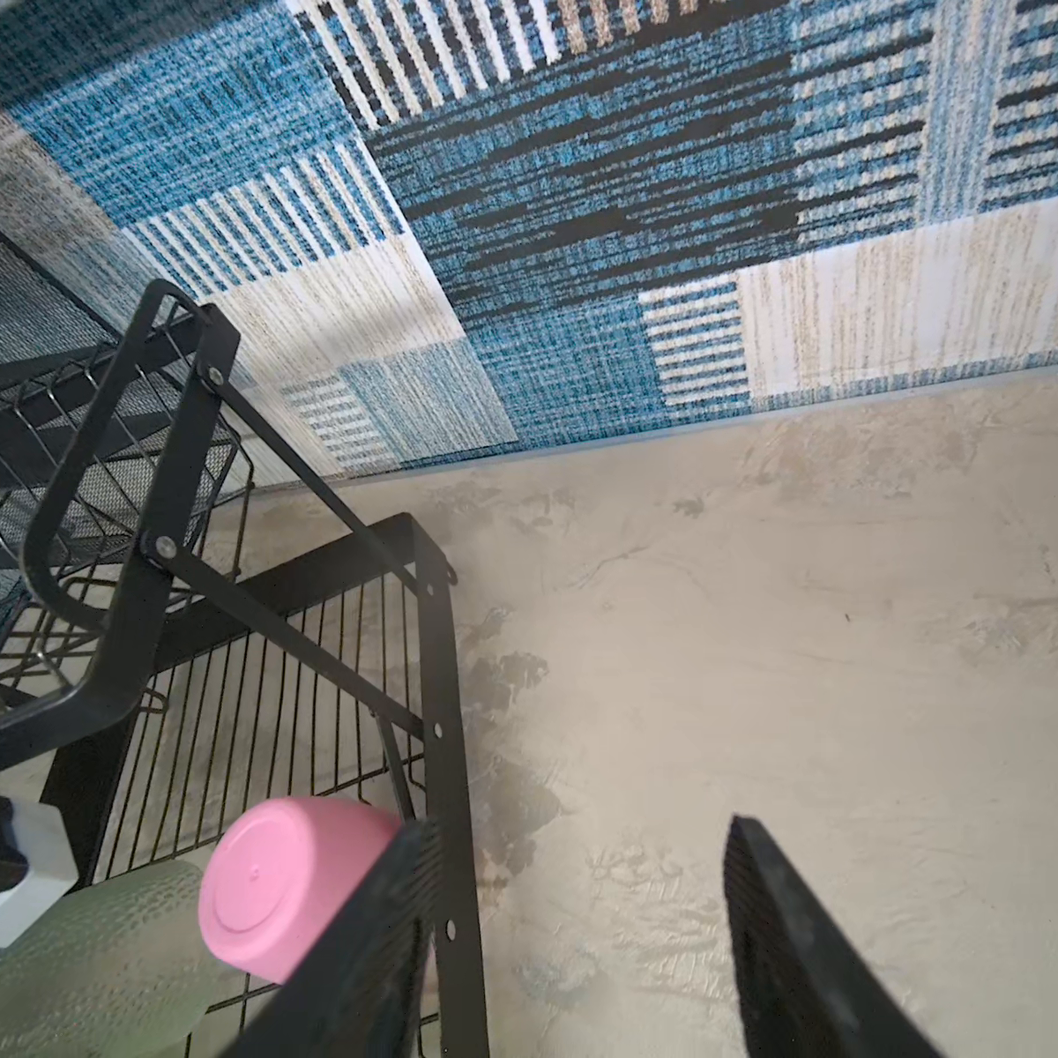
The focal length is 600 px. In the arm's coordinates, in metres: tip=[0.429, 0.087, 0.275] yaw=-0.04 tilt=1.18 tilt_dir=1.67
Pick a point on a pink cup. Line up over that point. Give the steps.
Pink cup: pixel (299, 850)
Going straight down, the gripper lands at: (748, 981)
Error right in the picture ~ -0.168 m
Error up in the picture ~ 0.040 m
Picture right, in the arm's axes = (cos(yaw), sin(yaw)) = (cos(-0.04), sin(-0.04)) = (0.999, -0.040)
Picture up, in the arm's axes = (-sin(yaw), cos(yaw)) = (0.040, 0.999)
Move = error right * picture right + error up * picture up = -0.168 * (0.999, -0.040) + 0.040 * (0.040, 0.999) = (-0.166, 0.047) m
New position = tip + move = (0.429, 0.087) + (-0.166, 0.047) = (0.263, 0.134) m
Distance to move = sqrt((-0.166)**2 + 0.047**2) = 0.173 m
Lined up before the move (within 0.02 m)? 0.173 >= 0.02, so no
